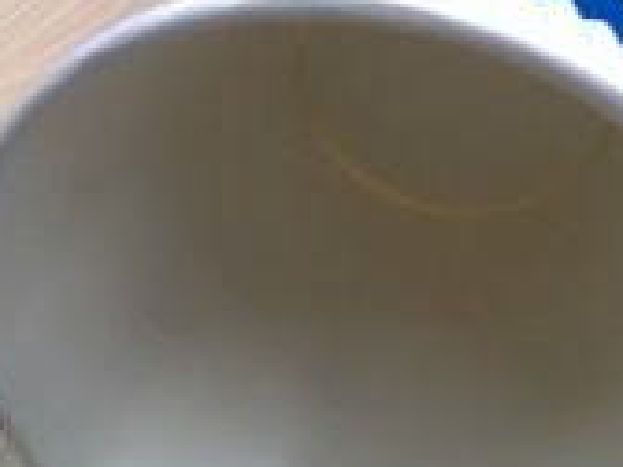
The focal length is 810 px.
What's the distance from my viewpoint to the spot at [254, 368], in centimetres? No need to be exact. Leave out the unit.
9
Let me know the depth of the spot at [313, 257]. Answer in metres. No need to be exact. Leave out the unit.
0.11
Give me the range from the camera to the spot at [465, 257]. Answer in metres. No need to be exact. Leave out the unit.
0.11
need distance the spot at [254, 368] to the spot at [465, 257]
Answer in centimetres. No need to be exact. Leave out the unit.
4
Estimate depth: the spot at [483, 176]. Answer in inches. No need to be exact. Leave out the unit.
4
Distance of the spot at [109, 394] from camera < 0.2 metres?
Yes.
